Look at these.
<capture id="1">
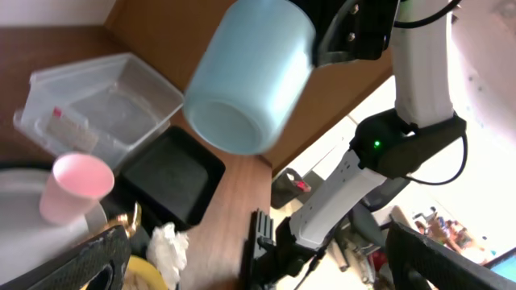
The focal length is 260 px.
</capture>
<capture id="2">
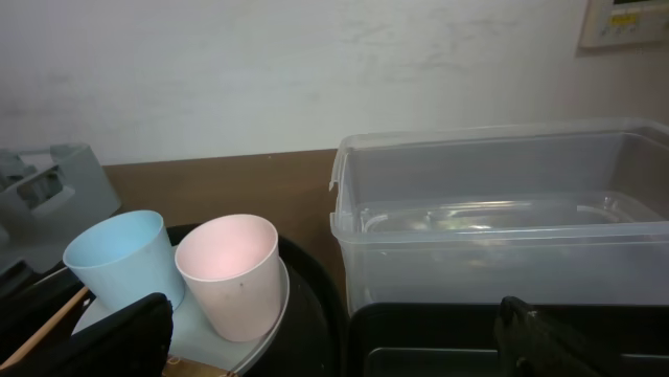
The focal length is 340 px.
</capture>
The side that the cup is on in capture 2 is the left.
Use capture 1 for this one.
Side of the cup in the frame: left.
